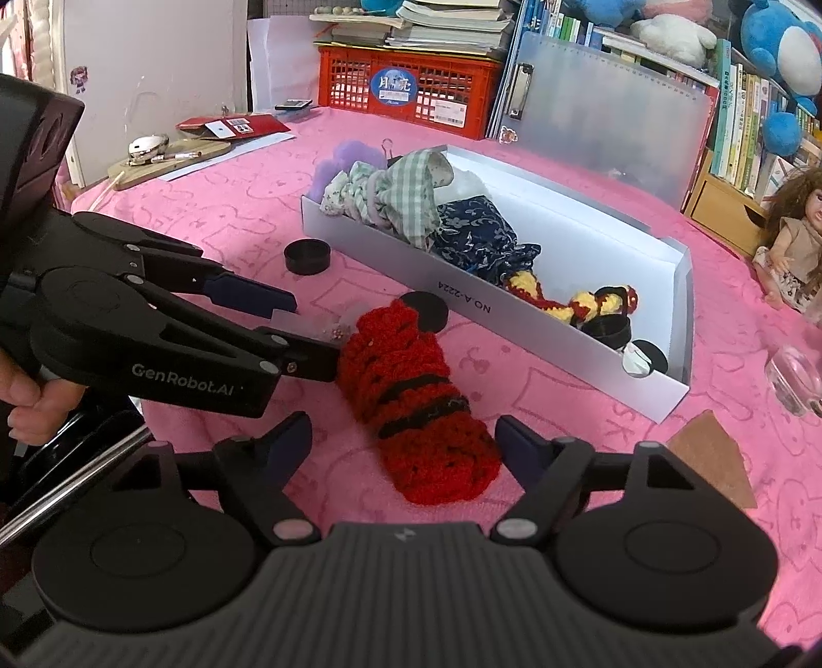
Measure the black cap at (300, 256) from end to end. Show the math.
Physical span ~ 3.3 cm
Edges: (284, 256), (330, 256)
Span in the image = 330 - 284 = 46 px
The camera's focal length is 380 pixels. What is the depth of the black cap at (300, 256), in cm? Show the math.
Depth = focal length * physical span / span in the image = 380 * 3.3 / 46 = 27.3 cm
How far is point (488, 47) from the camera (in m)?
0.48
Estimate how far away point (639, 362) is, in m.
0.20
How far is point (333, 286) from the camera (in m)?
0.26
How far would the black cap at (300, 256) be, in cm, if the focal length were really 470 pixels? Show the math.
Depth = focal length * physical span / span in the image = 470 * 3.3 / 46 = 33.7 cm
